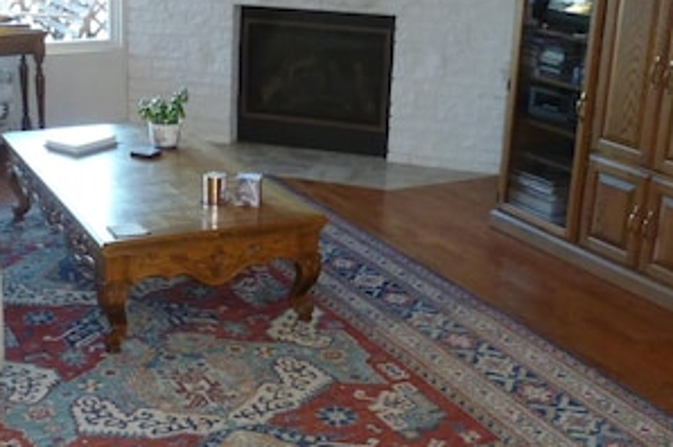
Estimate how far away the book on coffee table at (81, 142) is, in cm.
461.7
